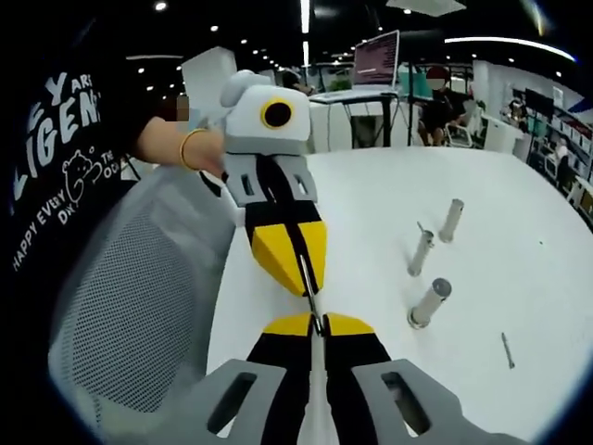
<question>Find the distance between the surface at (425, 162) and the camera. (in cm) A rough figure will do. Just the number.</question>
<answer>44</answer>
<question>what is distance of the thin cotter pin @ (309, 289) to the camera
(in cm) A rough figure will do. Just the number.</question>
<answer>11</answer>
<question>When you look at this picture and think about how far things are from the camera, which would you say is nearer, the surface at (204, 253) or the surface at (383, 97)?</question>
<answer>surface at (204, 253)</answer>
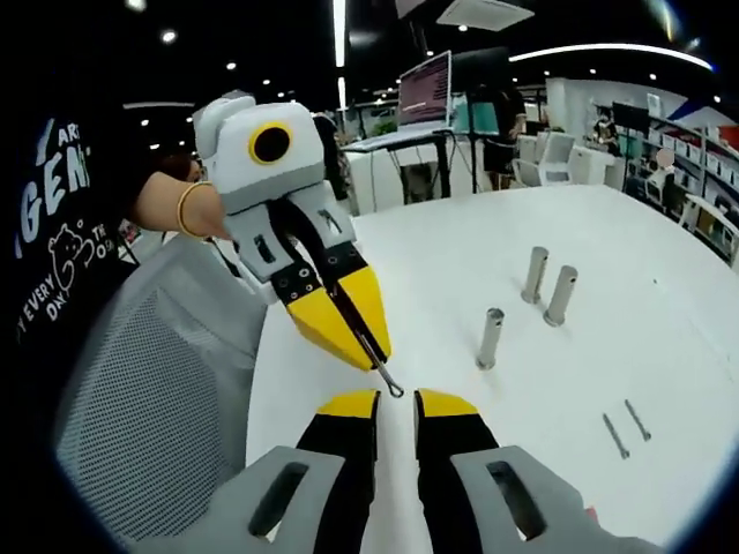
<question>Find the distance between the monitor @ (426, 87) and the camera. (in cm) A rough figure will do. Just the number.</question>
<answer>55</answer>
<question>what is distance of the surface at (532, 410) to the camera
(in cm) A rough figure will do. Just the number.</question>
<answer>15</answer>
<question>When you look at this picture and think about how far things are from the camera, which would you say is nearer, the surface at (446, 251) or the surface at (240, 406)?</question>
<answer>surface at (240, 406)</answer>
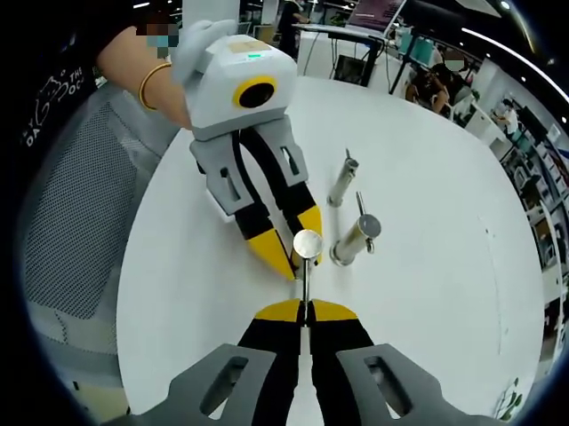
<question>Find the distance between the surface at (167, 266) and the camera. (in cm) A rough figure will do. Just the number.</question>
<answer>15</answer>
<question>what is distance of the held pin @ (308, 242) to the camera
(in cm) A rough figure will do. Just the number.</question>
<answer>12</answer>
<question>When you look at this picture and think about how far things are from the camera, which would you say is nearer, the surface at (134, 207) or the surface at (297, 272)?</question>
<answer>surface at (297, 272)</answer>
